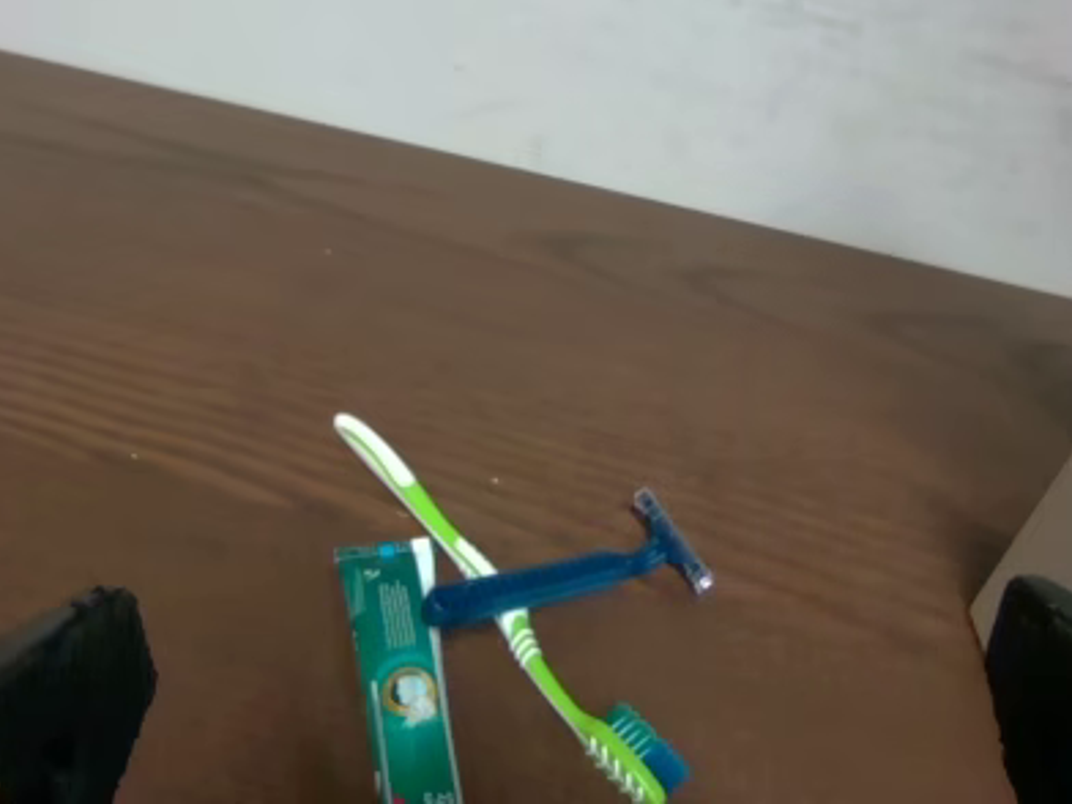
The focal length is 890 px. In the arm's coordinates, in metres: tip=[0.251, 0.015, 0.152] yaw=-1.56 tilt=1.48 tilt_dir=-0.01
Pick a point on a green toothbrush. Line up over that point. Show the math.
Green toothbrush: pixel (616, 739)
Going straight down, the gripper lands: below the image
Error right in the image: about 0.054 m
Error up in the image: about 0.092 m
Image right, in the arm's axes = (cos(yaw), sin(yaw)) = (cos(-1.56), sin(-1.56)) = (0.011, -1.000)
Image up, in the arm's axes = (-sin(yaw), cos(yaw)) = (1.000, 0.011)
Move = error right * image right + error up * image up = 0.054 * (0.011, -1.000) + 0.092 * (1.000, 0.011) = (0.093, -0.053) m
Target = tip + move = (0.251, 0.015) + (0.093, -0.053) = (0.344, -0.038) m
Length of the move = sqrt(0.093^2 + (-0.053)^2) = 0.107 m
Lined up before moving (within 0.02 m)? 0.107 >= 0.02, so no
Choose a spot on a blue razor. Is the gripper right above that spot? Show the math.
Blue razor: pixel (471, 600)
Going straight down, the gripper lands: below the image
Error right in the image: about 0.007 m
Error up in the image: about 0.132 m
Image right, in the arm's axes = (cos(yaw), sin(yaw)) = (cos(-1.56), sin(-1.56)) = (0.011, -1.000)
Image up, in the arm's axes = (-sin(yaw), cos(yaw)) = (1.000, 0.011)
Move = error right * image right + error up * image up = 0.007 * (0.011, -1.000) + 0.132 * (1.000, 0.011) = (0.132, -0.006) m
Target = tip + move = (0.251, 0.015) + (0.132, -0.006) = (0.383, 0.009) m
Length of the move = sqrt(0.132^2 + (-0.006)^2) = 0.132 m
Lined up (within 0.02 m)? 0.132 >= 0.02, so no
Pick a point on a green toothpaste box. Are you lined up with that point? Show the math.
Green toothpaste box: pixel (386, 570)
Going straight down, the gripper lands: below the image
Error right in the image: about -0.021 m
Error up in the image: about 0.142 m
Image right, in the arm's axes = (cos(yaw), sin(yaw)) = (cos(-1.56), sin(-1.56)) = (0.011, -1.000)
Image up, in the arm's axes = (-sin(yaw), cos(yaw)) = (1.000, 0.011)
Move = error right * image right + error up * image up = -0.021 * (0.011, -1.000) + 0.142 * (1.000, 0.011) = (0.142, 0.023) m
Target = tip + move = (0.251, 0.015) + (0.142, 0.023) = (0.393, 0.038) m
Length of the move = sqrt(0.142^2 + 0.023^2) = 0.144 m
Lined up (within 0.02 m)? 0.144 >= 0.02, so no
